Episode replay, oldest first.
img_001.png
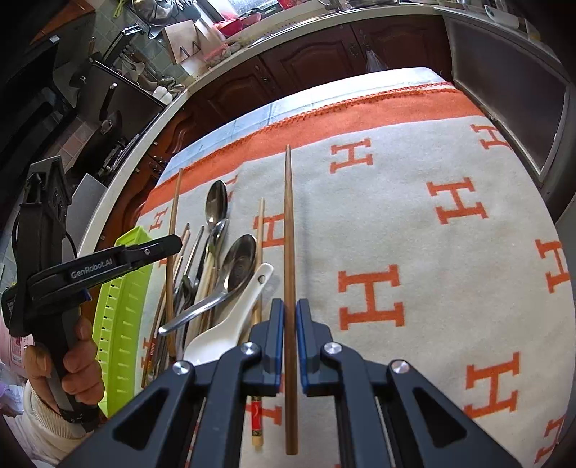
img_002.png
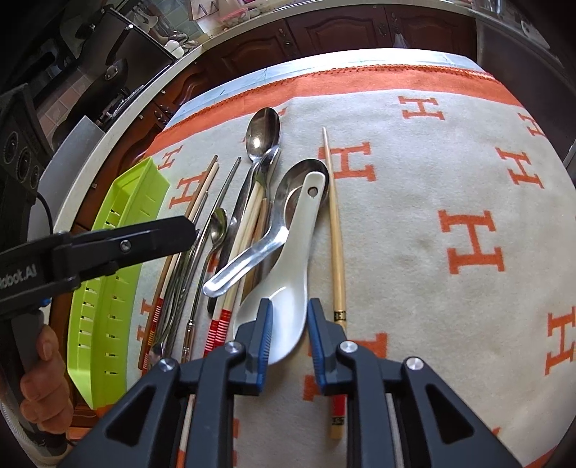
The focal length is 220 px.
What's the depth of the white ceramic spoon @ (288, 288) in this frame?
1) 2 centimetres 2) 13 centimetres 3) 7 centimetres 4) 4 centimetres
2
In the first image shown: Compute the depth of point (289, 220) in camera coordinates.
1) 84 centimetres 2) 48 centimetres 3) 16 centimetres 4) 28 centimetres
3
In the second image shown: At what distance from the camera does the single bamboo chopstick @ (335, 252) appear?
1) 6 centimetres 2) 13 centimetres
2
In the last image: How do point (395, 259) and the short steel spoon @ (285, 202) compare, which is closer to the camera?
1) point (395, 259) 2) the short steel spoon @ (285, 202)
1
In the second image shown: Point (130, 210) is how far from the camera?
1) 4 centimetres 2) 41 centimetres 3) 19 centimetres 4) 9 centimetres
3
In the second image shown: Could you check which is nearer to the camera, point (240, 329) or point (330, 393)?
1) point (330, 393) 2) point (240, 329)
1
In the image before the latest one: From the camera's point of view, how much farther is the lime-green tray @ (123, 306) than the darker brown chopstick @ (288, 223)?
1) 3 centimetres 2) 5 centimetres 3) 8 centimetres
3
